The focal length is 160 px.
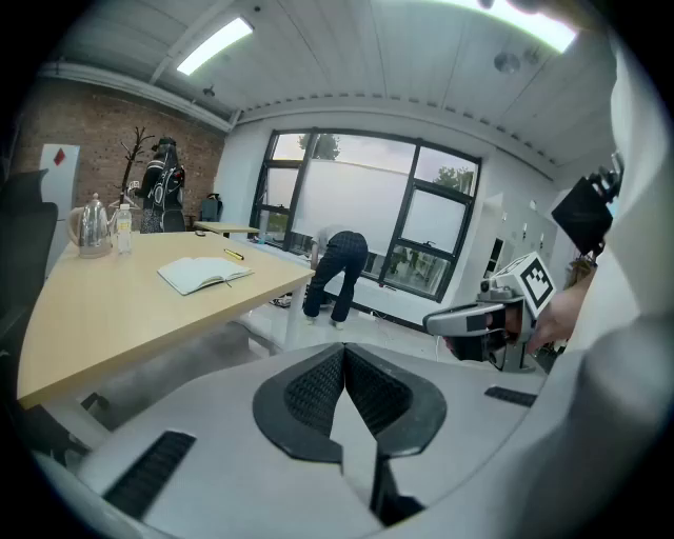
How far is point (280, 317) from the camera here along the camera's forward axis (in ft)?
5.004

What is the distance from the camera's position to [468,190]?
66.57 inches

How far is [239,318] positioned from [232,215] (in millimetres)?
2247

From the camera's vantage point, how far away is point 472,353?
182mm

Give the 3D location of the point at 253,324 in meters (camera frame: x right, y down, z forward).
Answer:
(-0.790, 0.517, 1.292)

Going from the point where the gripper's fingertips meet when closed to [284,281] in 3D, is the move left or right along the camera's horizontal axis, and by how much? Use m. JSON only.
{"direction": "left", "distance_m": 0.222}

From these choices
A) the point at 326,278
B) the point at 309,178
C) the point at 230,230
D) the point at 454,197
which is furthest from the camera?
the point at 309,178

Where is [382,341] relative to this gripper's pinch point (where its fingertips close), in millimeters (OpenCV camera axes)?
(437, 729, 1457)

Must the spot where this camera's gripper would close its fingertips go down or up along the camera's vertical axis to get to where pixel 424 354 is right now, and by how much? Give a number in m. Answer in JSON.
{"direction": "down", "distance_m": 0.882}

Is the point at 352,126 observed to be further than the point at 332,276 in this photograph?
Yes

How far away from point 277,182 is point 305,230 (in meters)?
1.121

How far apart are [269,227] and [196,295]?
9.262ft

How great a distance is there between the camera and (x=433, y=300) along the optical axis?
205.0 centimetres

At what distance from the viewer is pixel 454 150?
1.628 metres

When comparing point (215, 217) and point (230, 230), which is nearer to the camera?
point (230, 230)

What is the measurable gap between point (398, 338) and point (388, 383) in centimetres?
189.3

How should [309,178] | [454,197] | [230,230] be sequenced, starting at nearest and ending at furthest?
[230,230], [454,197], [309,178]

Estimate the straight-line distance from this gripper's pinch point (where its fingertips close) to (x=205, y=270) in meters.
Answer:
0.569

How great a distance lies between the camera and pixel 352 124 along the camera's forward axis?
1938 millimetres

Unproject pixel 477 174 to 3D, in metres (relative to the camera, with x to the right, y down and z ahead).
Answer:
(1.837, -1.260, 1.558)

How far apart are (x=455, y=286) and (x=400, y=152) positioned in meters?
1.989

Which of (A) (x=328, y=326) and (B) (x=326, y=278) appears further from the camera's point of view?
(A) (x=328, y=326)

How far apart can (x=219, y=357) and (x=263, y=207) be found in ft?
8.724

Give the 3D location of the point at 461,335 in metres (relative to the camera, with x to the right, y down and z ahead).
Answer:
(0.155, 0.087, 0.167)

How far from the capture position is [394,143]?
1907 millimetres

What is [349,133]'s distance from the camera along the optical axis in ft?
6.767

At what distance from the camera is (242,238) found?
2.729 m
